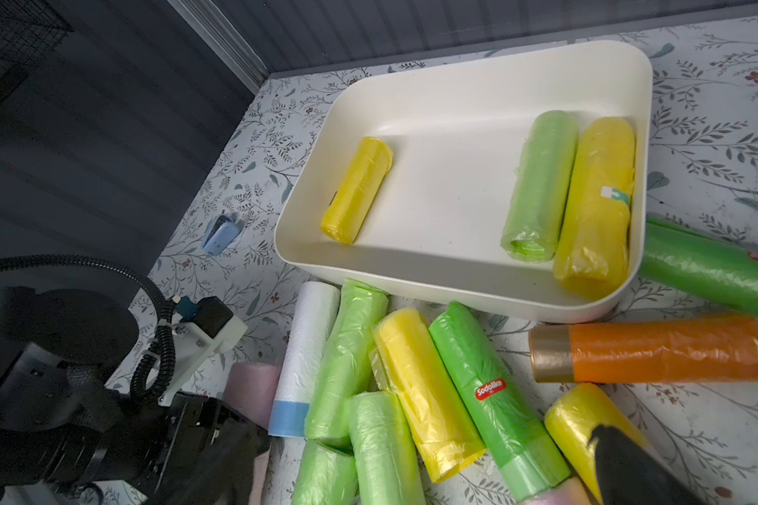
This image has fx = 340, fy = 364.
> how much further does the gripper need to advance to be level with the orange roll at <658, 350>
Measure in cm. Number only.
12.4
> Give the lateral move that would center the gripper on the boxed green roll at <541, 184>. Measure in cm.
right 10.5
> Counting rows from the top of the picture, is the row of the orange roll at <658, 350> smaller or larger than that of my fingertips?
smaller
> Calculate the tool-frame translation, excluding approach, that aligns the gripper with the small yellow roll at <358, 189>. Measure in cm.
left 8.7, down 3.7
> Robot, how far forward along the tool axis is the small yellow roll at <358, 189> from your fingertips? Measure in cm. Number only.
34.5
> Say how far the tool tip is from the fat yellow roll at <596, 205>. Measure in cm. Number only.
25.7
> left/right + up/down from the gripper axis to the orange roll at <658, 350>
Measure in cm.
right 16.0, down 7.7
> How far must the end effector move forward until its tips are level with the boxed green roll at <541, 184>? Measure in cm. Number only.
25.1
